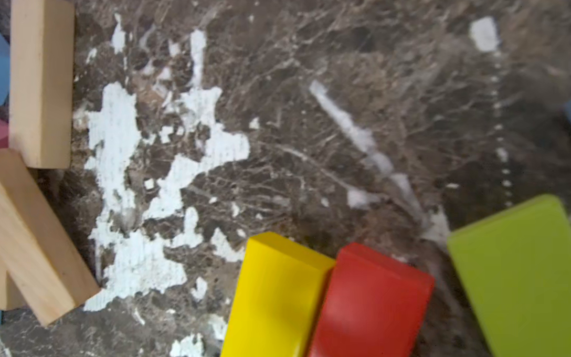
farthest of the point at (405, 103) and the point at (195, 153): The point at (195, 153)
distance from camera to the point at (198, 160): 154mm
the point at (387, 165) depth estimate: 115mm
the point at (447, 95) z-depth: 106mm
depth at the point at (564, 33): 91mm
